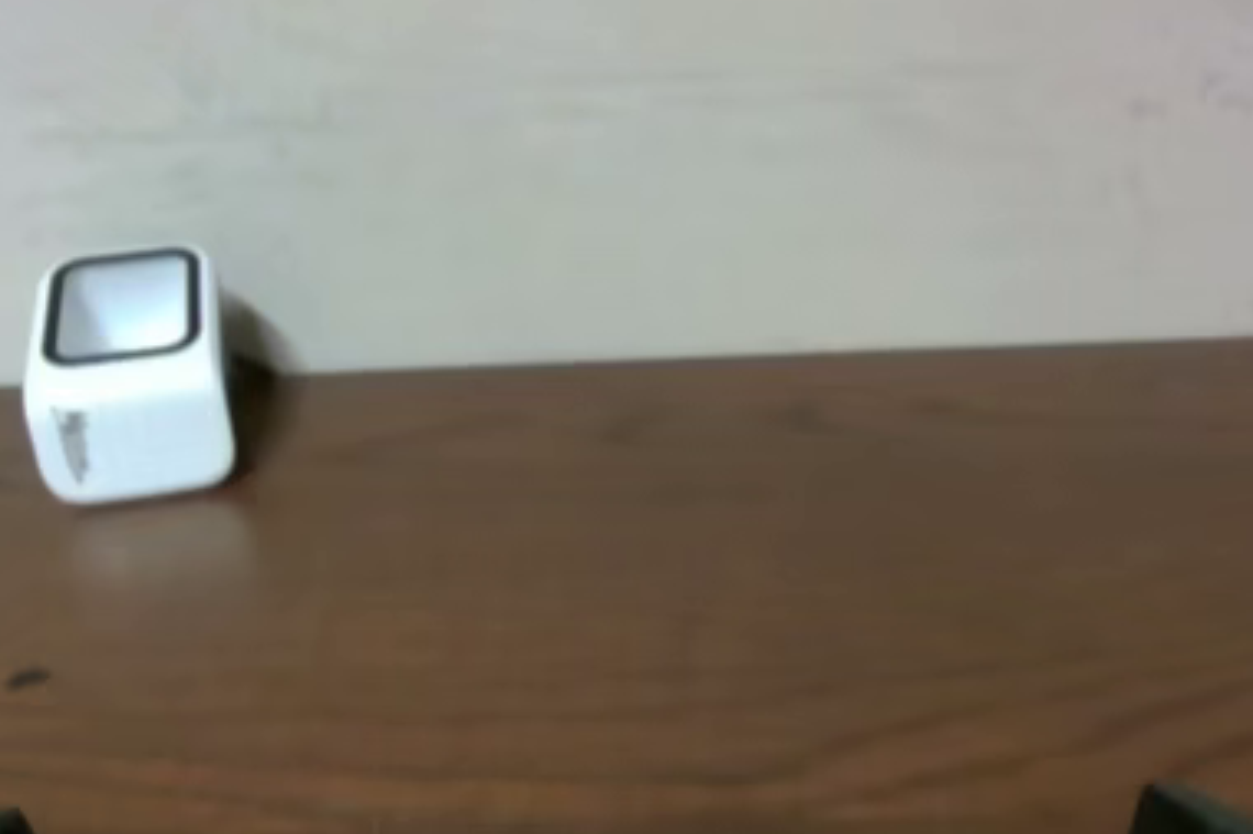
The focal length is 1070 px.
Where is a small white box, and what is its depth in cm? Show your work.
Location: (123, 370)
Edge pixels: (25, 387), (221, 364)
Span in pixels = sqrt((221 - 25)**2 + (387 - 364)**2) = 197 px
True span ~ 8.5 cm
Distance = focal length * true span / span in pixels = 1070 * 8.5 / 197 = 46.2 cm
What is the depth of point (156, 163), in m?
0.555
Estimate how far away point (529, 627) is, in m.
0.400
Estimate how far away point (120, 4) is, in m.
0.516
